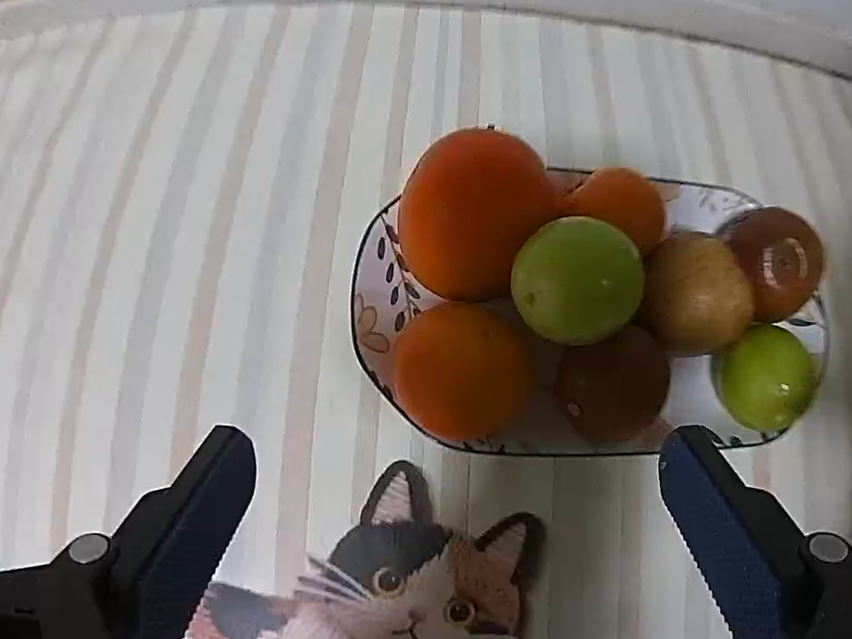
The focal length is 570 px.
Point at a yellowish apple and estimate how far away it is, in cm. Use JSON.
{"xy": [695, 293], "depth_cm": 24.7}
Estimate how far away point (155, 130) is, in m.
0.335
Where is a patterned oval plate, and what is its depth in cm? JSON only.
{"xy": [373, 330], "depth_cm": 27.2}
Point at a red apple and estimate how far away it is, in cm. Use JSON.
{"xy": [778, 261], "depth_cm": 25.9}
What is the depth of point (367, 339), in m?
0.267
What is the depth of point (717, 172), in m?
0.353
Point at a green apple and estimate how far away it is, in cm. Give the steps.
Location: (577, 279)
Edge pixels: (578, 216), (578, 346)
Size in pixels = 346 - 216 = 130 px
Actual size ≈ 5.2 cm
Distance from the camera = focal length × actual size / size in pixels = 570 × 5.2 / 130 = 22.8 cm
